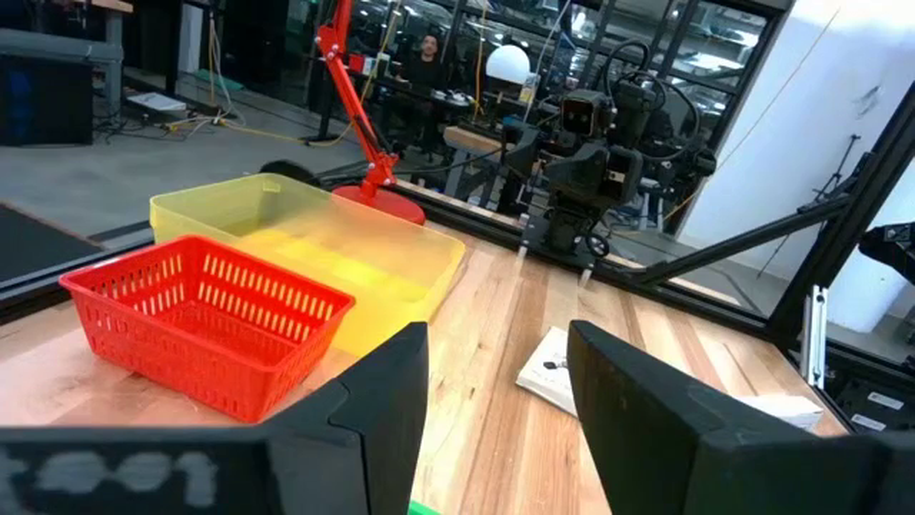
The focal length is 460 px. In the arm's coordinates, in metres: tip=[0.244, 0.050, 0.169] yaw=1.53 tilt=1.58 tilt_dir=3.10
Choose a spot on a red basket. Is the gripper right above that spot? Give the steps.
Red basket: pixel (200, 322)
Spot straight below the gripper: below the picture
Gap right in the picture: about -0.175 m
Gap up in the picture: about 0.230 m
Picture right, in the arm's axes = (cos(yaw), sin(yaw)) = (cos(1.53), sin(1.53)) = (0.041, 0.999)
Picture up, in the arm's axes = (-sin(yaw), cos(yaw)) = (-0.999, 0.041)
Move = gap right * picture right + gap up * picture up = -0.175 * (0.041, 0.999) + 0.230 * (-0.999, 0.041) = (-0.237, -0.165) m
Target = tip + move = (0.244, 0.050) + (-0.237, -0.165) = (0.007, -0.115) m
Distance to move = sqrt((-0.237)^2 + (-0.165)^2) = 0.289 m
Lined up (within 0.02 m)? 0.289 >= 0.02, so no
